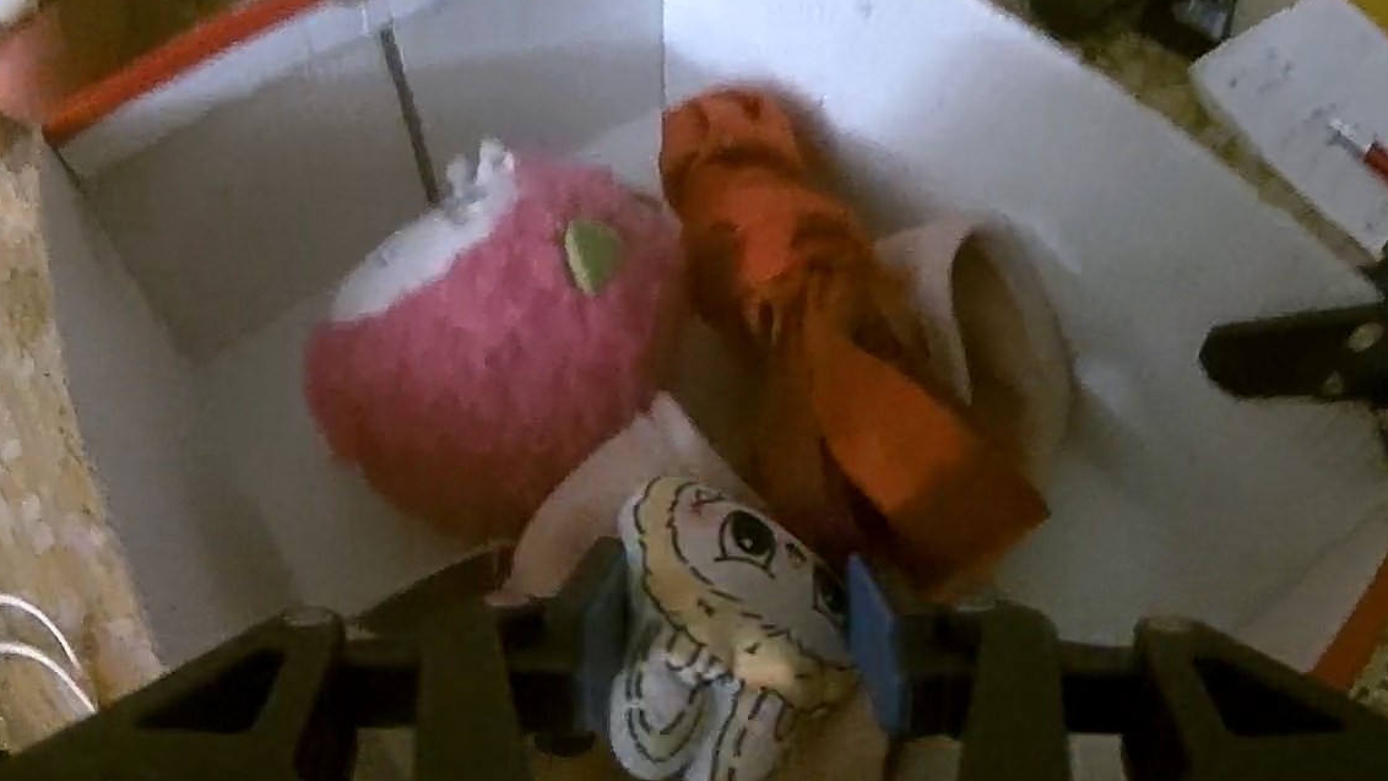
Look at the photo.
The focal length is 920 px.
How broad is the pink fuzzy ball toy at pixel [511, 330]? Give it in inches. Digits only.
3.4
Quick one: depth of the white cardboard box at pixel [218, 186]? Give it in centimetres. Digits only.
22.5
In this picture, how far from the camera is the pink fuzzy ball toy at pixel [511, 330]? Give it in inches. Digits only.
6.9
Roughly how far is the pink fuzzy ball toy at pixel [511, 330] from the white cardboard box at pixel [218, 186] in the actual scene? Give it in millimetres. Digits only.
122
